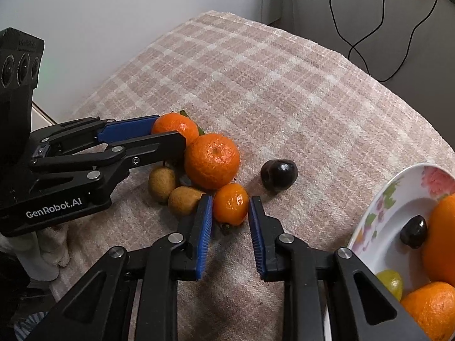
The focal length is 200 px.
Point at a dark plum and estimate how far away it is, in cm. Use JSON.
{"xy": [279, 174], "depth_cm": 12.2}
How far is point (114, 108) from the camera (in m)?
0.203
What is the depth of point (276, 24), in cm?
50.8
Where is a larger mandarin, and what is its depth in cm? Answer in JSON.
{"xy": [211, 161], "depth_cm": 12.5}
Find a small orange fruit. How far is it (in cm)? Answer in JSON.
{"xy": [230, 204], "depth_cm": 12.0}
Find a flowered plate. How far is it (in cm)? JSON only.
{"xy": [382, 218], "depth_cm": 9.2}
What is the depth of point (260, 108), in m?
0.173
